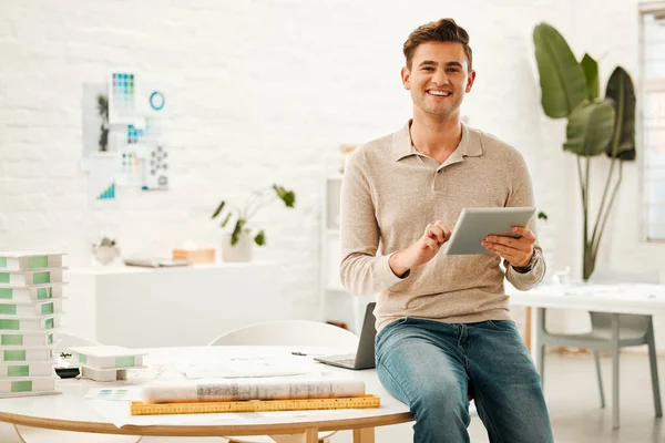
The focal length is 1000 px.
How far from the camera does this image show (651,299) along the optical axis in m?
4.76

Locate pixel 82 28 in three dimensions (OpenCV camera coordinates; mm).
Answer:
(-1333, -1031, 5348)

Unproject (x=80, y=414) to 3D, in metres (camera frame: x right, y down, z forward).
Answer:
(-0.52, 0.40, 2.06)

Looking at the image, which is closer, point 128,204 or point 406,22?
point 128,204

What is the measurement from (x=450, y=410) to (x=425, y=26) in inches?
42.4

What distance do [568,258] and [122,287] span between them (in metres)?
4.10

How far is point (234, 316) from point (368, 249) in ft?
9.52

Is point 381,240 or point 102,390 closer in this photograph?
point 102,390

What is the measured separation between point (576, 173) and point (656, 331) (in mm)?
1340

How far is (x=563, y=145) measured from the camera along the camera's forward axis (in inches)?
288

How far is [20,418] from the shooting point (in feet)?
6.83

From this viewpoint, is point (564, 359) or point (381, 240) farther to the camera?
point (564, 359)

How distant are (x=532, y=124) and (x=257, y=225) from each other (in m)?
2.57

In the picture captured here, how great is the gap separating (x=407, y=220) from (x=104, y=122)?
10.5 ft

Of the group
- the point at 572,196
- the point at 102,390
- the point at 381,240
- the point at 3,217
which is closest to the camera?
the point at 102,390

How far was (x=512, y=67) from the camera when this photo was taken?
24.9ft

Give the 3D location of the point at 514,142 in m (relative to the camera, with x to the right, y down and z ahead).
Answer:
(1.38, -0.60, 7.59)

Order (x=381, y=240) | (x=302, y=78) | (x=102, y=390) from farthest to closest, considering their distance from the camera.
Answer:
1. (x=302, y=78)
2. (x=381, y=240)
3. (x=102, y=390)

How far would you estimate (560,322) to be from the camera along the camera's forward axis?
25.7 ft

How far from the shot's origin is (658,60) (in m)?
7.58

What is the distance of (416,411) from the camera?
2131 millimetres

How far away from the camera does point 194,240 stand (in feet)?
19.4

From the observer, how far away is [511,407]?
2328 millimetres
